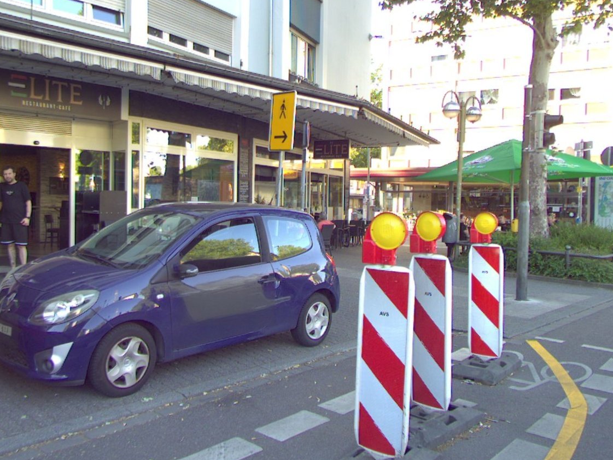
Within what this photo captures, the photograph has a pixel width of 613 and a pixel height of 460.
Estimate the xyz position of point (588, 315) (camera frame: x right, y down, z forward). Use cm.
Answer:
(385, 113, 812)

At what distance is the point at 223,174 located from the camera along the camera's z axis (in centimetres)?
1361

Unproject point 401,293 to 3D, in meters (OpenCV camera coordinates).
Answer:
(1.49, 0.97, 9.03)

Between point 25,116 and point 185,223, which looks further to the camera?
point 25,116

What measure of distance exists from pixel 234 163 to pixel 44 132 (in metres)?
4.79

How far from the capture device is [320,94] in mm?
11834

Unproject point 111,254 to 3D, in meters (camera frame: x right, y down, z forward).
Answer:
(-1.71, 0.21, 4.60)

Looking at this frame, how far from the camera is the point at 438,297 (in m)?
9.13

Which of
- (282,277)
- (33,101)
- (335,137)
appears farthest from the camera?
(335,137)

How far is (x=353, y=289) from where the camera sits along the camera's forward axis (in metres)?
9.42

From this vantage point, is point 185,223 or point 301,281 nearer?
point 185,223

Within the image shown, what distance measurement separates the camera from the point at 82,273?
167 inches

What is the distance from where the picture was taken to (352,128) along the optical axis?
57.1 feet

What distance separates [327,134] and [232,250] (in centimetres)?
1343

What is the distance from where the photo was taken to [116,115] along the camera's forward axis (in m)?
10.2

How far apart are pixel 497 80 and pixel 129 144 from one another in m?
27.7

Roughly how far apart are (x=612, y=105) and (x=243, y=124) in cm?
2518

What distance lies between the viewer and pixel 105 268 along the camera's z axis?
4.24 metres

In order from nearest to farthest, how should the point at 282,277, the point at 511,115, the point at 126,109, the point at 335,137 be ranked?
the point at 282,277 < the point at 126,109 < the point at 335,137 < the point at 511,115

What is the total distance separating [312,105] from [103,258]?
7.49 m

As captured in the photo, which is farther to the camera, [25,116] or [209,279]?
[25,116]

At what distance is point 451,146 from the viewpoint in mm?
34121

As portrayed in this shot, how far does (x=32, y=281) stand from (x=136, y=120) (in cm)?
696
